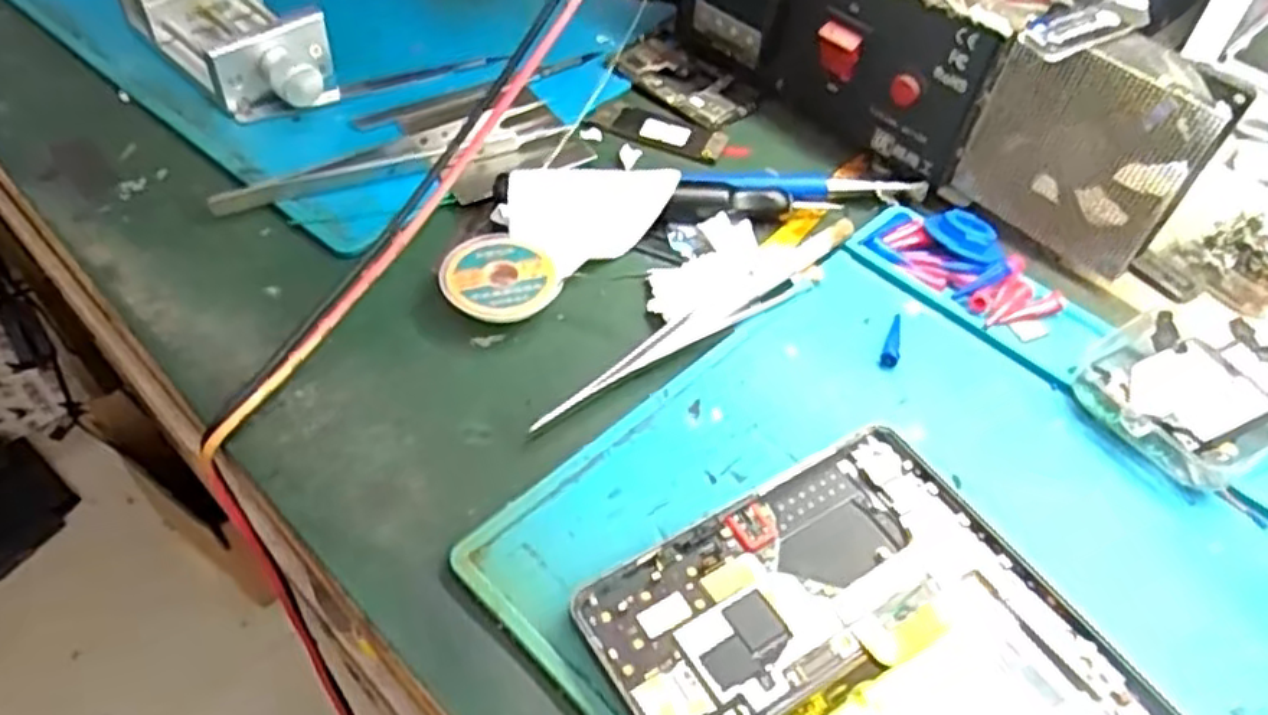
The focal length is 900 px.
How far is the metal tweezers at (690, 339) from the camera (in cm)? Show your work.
Opposite edges: (529, 428), (821, 273)
Actual size parallel to the image plane: about 12.4 cm
Size in the image = sqrt((821 - 529)^2 + (428 - 273)^2) = 331 px
Distance = focal length * actual size / size in the image = 900 * 12.4 / 331 = 33.7 cm
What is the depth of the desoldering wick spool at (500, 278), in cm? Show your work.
Opposite edges: (437, 279), (563, 279)
Actual size parallel to the image plane: about 4.9 cm
Size in the image = 563 - 437 = 126 px
Distance = focal length * actual size / size in the image = 900 * 4.9 / 126 = 35.0 cm
